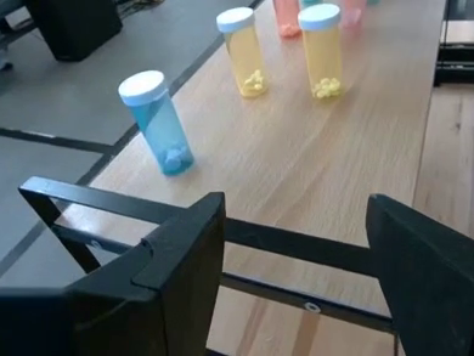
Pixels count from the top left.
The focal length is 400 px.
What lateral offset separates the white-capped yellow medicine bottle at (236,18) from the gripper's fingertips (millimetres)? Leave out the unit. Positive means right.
-32
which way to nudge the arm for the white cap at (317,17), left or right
right
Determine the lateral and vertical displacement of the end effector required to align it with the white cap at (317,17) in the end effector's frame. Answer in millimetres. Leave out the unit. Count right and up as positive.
(20, 46)
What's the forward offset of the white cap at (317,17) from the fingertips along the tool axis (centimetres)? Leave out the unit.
15.4
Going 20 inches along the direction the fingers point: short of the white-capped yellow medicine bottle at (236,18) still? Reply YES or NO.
NO
